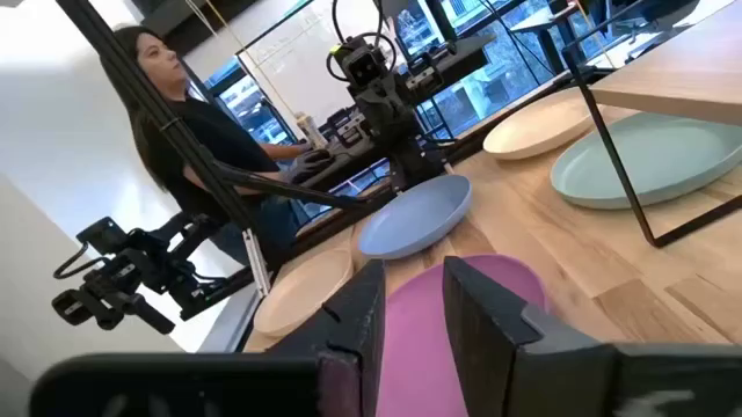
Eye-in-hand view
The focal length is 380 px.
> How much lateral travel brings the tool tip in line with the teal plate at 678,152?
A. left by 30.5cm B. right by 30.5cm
B. right by 30.5cm
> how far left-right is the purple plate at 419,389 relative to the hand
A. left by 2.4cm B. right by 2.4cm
B. right by 2.4cm
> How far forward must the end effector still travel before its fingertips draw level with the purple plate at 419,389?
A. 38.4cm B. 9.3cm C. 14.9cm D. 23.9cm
C. 14.9cm
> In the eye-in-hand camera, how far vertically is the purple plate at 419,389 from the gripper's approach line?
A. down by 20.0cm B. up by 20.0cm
A. down by 20.0cm
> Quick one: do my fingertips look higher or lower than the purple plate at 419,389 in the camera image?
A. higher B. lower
A. higher
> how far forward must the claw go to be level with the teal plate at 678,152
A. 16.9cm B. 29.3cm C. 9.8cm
B. 29.3cm
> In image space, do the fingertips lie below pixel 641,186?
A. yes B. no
A. yes
